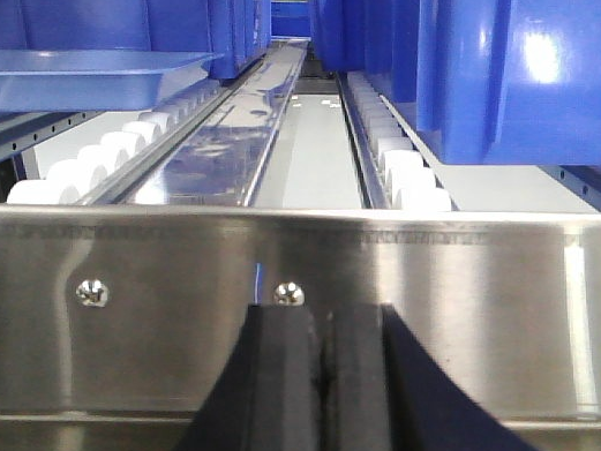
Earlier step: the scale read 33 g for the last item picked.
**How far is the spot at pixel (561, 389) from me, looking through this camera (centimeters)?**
Roughly 19.5 centimeters.

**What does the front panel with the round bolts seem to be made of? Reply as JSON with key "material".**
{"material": "metal"}

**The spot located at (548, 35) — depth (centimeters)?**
That's 25.8 centimeters.

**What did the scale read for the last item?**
33 g

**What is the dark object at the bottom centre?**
Probably the gripper's fingers

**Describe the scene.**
The camera looks along a rack or conveyor with shiny metal rails and rows of white rollers. Blue plastic containers sit on both sides and at the back. A metal panel with round bolts runs across the front, with dark, blurry gripper fingers in front of it.

